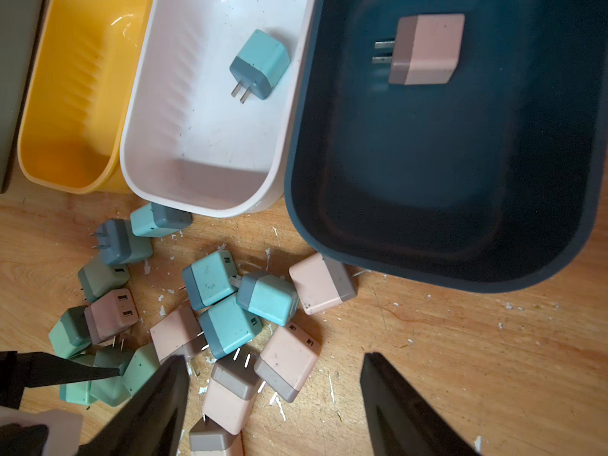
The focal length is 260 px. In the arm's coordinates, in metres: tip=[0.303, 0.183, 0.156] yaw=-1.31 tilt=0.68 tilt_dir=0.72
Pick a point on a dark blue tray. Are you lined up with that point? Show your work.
Dark blue tray: at (442, 184)
Spot straight below the gripper: (324, 311)
Offset right in the image ≈ 0.093 m
Offset up in the image ≈ 0.095 m
Image right, in the arm's axes = (cos(yaw), sin(yaw)) = (cos(-1.31), sin(-1.31)) = (0.258, -0.966)
Image up, in the arm's axes = (-sin(yaw), cos(yaw)) = (0.966, 0.258)
Move = offset right · image right + offset up · image up = 0.093 · (0.258, -0.966) + 0.095 · (0.966, 0.258) = (0.116, -0.065) m
New position = tip + move = (0.303, 0.183) + (0.116, -0.065) = (0.419, 0.118) m
Length of the move = √(0.116² + (-0.065)²) = 0.133 m
Lined up (within 0.02 m)? 0.133 ≥ 0.02, so no
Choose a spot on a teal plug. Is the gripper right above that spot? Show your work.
Teal plug: at (260, 64)
Spot straight below the gripper: (324, 311)
Offset right in the image ≈ -0.055 m
Offset up in the image ≈ 0.208 m
Image right, in the arm's axes = (cos(yaw), sin(yaw)) = (cos(-1.31), sin(-1.31)) = (0.258, -0.966)
Image up, in the arm's axes = (-sin(yaw), cos(yaw)) = (0.966, 0.258)
Move = offset right · image right + offset up · image up = -0.055 · (0.258, -0.966) + 0.208 · (0.966, 0.258) = (0.187, 0.107) m
New position = tip + move = (0.303, 0.183) + (0.187, 0.107) = (0.490, 0.290) m
Length of the move = √(0.187² + 0.107²) = 0.215 m
Lined up (within 0.02 m)? 0.215 ≥ 0.02, so no
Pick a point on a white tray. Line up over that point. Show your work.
White tray: at (204, 146)
Spot straight below the gripper: (324, 311)
Offset right in the image ≈ -0.134 m
Offset up in the image ≈ 0.155 m
Image right, in the arm's axes = (cos(yaw), sin(yaw)) = (cos(-1.31), sin(-1.31)) = (0.258, -0.966)
Image up, in the arm's axes = (-sin(yaw), cos(yaw)) = (0.966, 0.258)
Move = offset right · image right + offset up · image up = -0.134 · (0.258, -0.966) + 0.155 · (0.966, 0.258) = (0.115, 0.169) m
New position = tip + move = (0.303, 0.183) + (0.115, 0.169) = (0.418, 0.352) m
Length of the move = √(0.115² + 0.169²) = 0.204 m
Lined up to begin with (within 0.02 m)? 0.204 ≥ 0.02, so no
